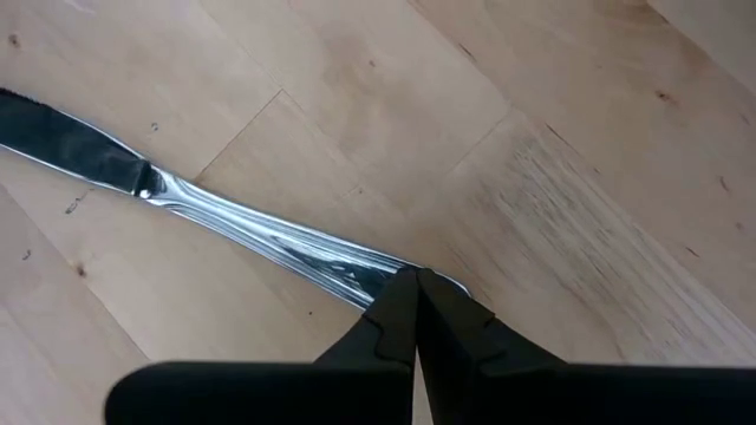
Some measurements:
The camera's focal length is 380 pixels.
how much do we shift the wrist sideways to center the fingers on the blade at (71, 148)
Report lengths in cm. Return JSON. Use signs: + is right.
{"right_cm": -11.0}
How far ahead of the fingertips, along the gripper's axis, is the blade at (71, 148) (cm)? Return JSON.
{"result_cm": 2.6}
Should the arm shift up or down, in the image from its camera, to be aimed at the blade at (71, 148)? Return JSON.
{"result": "up"}
